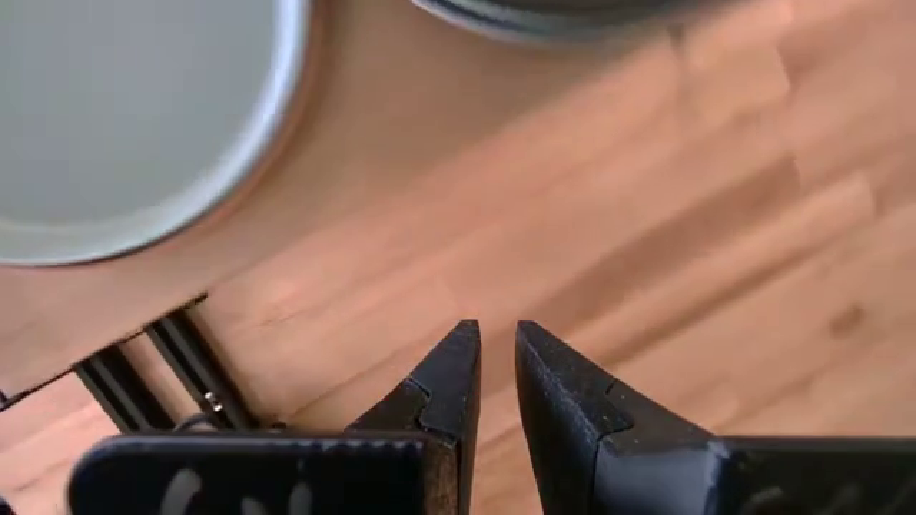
left/right shift for the white plate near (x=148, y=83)	left 12.9 centimeters
forward reach from the gripper tips to the white plate	8.9 centimeters
